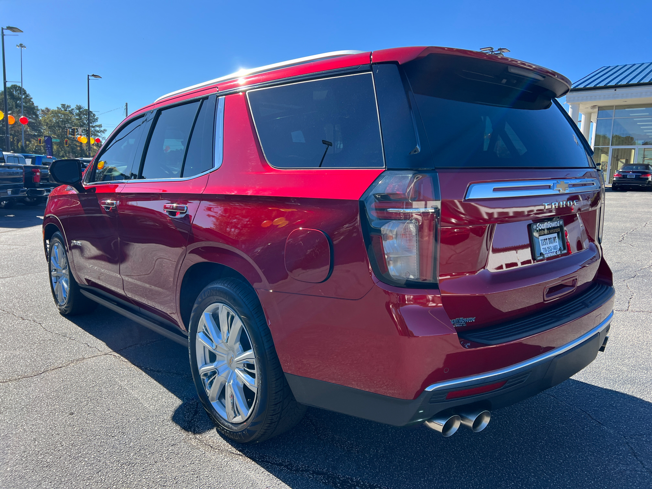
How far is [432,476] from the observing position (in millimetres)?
2262

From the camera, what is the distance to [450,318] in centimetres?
183

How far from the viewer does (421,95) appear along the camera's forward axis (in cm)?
197

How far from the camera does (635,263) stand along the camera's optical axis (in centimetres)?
688

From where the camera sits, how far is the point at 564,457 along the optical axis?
7.91 ft

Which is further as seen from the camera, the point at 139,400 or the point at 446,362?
the point at 139,400

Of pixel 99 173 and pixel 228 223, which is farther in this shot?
pixel 99 173

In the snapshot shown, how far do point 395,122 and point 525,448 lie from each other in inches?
72.3

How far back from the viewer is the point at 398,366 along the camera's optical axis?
1.79 meters

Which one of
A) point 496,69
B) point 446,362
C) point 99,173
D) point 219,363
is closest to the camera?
point 446,362

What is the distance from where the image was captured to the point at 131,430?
8.82 ft

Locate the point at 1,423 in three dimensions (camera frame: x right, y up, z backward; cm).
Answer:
(-190, -105, -276)

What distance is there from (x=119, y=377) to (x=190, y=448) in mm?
1149

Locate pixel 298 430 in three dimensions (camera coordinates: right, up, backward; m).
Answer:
(-0.15, -1.05, -2.68)

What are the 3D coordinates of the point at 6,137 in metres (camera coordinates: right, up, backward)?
(-18.43, 6.20, -27.25)

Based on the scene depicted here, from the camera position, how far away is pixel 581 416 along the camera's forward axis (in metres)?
2.79

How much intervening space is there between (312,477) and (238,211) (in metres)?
1.34

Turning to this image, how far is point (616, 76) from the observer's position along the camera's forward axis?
1124 inches

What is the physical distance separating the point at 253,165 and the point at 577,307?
5.79 ft

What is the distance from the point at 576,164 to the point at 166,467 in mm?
2613

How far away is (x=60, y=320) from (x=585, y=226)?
4.59 meters

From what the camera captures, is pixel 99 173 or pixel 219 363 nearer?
pixel 219 363

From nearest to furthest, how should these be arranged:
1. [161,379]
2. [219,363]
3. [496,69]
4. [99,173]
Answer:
1. [496,69]
2. [219,363]
3. [161,379]
4. [99,173]
